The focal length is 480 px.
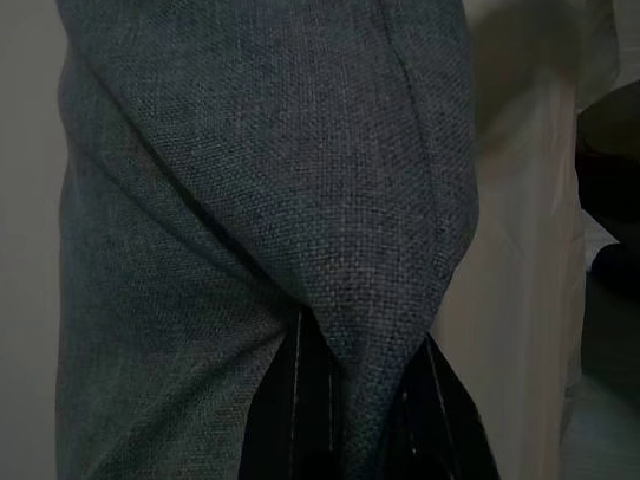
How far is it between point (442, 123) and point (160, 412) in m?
0.09

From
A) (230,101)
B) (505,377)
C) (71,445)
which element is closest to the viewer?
(230,101)

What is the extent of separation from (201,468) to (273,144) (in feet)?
0.23

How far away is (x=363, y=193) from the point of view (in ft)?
0.27

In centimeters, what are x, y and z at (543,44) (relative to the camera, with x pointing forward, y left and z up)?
(28.8, -13.1, 11.5)

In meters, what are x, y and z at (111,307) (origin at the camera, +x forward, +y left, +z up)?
(0.122, 0.053, -0.017)

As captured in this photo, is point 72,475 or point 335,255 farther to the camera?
point 72,475

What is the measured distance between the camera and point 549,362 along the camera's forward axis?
247 mm

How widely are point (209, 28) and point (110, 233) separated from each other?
0.180 feet

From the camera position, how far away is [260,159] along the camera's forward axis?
0.09 metres

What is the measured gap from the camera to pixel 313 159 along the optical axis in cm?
8.5

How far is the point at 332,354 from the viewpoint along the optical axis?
0.258ft

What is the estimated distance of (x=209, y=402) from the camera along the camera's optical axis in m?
0.11

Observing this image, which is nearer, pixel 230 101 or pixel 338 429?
pixel 338 429

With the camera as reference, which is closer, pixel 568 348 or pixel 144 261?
pixel 144 261

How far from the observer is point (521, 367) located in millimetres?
244

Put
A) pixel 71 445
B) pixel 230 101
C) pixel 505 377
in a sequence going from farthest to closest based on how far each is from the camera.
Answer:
pixel 505 377, pixel 71 445, pixel 230 101

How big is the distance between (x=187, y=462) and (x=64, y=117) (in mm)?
99

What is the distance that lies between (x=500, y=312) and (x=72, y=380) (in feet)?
0.65

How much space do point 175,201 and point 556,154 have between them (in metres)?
0.24

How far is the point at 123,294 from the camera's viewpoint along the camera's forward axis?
0.390 feet

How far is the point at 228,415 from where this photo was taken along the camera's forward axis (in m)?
0.10

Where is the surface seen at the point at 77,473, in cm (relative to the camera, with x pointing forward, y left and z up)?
(11.5, 5.9, -5.7)
